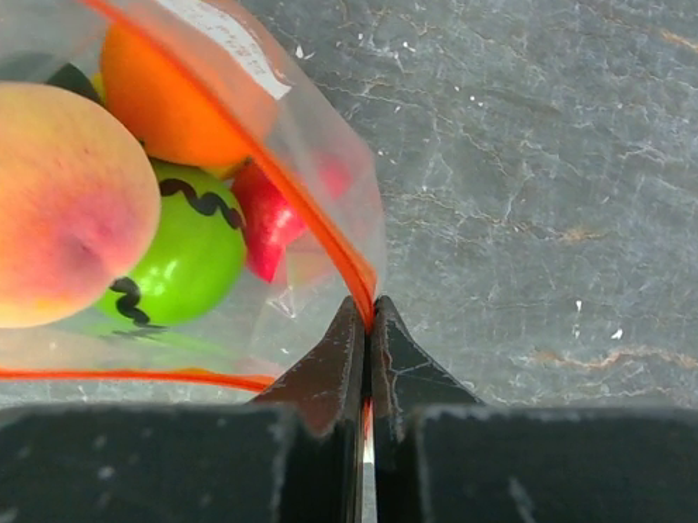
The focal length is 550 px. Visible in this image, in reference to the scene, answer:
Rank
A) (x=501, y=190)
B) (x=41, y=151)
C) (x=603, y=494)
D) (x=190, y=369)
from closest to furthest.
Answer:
1. (x=603, y=494)
2. (x=41, y=151)
3. (x=190, y=369)
4. (x=501, y=190)

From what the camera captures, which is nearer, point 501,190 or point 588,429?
point 588,429

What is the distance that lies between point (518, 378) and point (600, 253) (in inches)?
4.67

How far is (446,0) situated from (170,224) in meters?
0.25

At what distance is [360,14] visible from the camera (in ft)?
1.17

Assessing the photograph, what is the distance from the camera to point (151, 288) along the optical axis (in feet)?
0.77

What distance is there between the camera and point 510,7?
37.4 cm

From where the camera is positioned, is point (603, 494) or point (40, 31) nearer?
point (603, 494)

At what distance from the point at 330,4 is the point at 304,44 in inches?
1.20

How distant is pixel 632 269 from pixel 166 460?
468 mm

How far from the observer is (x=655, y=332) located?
0.45 metres

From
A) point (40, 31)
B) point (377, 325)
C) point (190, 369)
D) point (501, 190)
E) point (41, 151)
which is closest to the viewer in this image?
point (377, 325)

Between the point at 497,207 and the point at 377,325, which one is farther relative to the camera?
the point at 497,207

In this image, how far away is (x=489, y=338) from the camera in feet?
1.38

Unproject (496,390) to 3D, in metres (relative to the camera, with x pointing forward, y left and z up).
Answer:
(0.431, -0.116, -0.101)

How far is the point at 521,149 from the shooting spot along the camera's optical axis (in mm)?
396

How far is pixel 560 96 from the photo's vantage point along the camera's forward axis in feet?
1.29

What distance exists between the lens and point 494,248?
40.7 centimetres

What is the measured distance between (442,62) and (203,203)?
21.6 centimetres

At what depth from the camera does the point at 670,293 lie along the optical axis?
0.45 metres

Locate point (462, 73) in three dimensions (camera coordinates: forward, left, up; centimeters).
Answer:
(37.7, -8.0, 13.2)

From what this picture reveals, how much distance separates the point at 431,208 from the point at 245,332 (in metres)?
0.15

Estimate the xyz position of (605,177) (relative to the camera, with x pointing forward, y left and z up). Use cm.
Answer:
(41.4, -19.9, 6.5)
